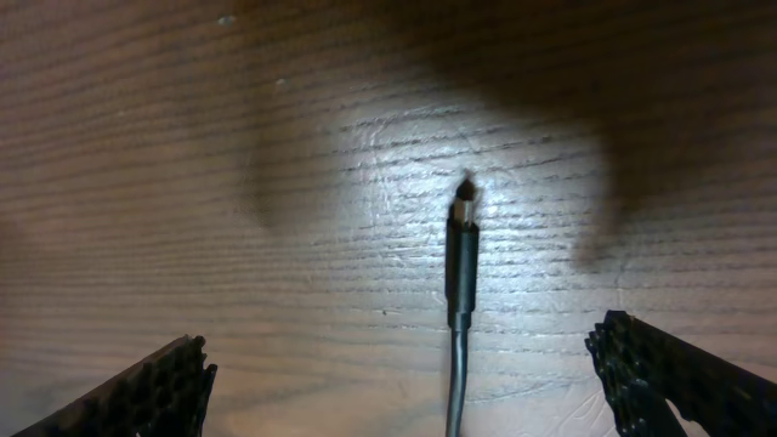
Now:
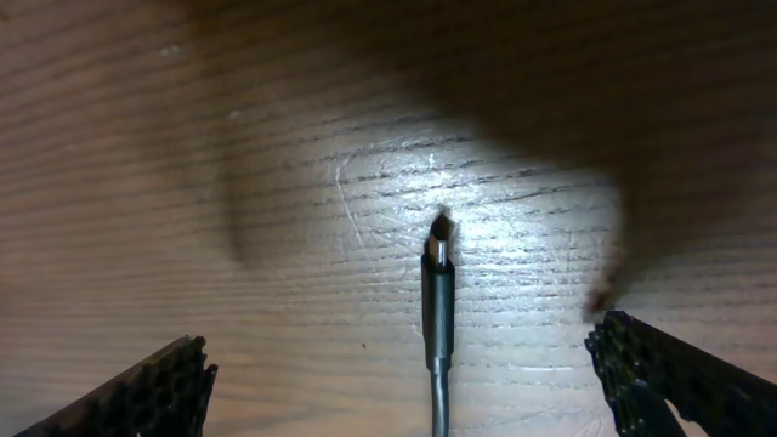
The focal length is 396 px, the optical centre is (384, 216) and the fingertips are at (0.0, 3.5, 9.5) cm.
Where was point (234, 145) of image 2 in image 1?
[277, 111]
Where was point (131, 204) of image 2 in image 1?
[172, 170]
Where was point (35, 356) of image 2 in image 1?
[63, 327]
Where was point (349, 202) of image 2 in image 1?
[381, 167]
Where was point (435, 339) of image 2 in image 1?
[458, 294]
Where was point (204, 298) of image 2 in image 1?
[233, 264]
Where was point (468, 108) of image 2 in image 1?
[496, 79]
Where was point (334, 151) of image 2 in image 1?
[371, 117]
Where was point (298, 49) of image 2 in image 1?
[345, 20]
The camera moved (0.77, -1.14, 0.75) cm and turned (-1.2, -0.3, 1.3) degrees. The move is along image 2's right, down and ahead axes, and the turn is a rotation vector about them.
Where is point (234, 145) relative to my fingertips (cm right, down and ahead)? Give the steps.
Match in image 1: (277, 111)
Lens distortion: small
With the camera's turn undone = (277, 111) rotated by (1.2, 0.3, -1.3) degrees = (276, 105)
Parallax in x = 276 - 234 = 42 px
Pixels from centre = 276 - 384 = -108 px
Depth = (focal length · move right - pixels from centre · move ahead) / parallax = (396 · 0.77 - (-108) · 0.75) / 42 = (304.92 - (-81)) / 42 = 385.92 / 42 = 9.2 cm
Right of the camera = (x - centre x) · depth / focal length = (234 - 384) · 9.2 / 396 = -3.5 cm
Down from the camera = (y - centre y) · depth / focal length = (145 - 216) · 9.2 / 396 = -1.6 cm
Offset = (right, down, depth) - fingertips = (-3.5, -1.6, 9.2) - (0.0, 3.5, 9.5) = (-3.5, -5.1, -0.3) cm
Between the fingers? no
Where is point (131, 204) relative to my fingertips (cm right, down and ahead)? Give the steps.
Match in image 1: (172, 170)
Lens distortion: small
With the camera's turn undone = (172, 170) rotated by (1.2, 0.3, -1.3) degrees = (173, 167)
Parallax in x = 173 - 131 = 42 px
Pixels from centre = 173 - 384 = -211 px
Depth = (focal length · move right - pixels from centre · move ahead) / parallax = (396 · 0.77 - (-211) · 0.75) / 42 = (304.92 - (-158.25)) / 42 = 463.17 / 42 = 11.0 cm
Right of the camera = (x - centre x) · depth / focal length = (131 - 384) · 11.0 / 396 = -7.0 cm
Down from the camera = (y - centre y) · depth / focal length = (204 - 216) · 11.0 / 396 = -0.3 cm
Offset = (right, down, depth) - fingertips = (-7.0, -0.3, 11.0) - (0.0, 3.5, 9.5) = (-7.0, -3.8, 1.5) cm
Between the fingers? no
